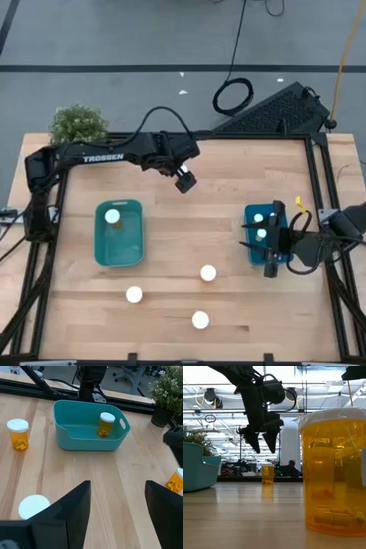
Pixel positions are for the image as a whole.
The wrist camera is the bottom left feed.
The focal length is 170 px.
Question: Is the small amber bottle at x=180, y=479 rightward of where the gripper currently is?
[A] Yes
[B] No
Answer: [A] Yes

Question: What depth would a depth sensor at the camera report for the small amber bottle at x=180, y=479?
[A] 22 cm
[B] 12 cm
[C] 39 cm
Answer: [C] 39 cm

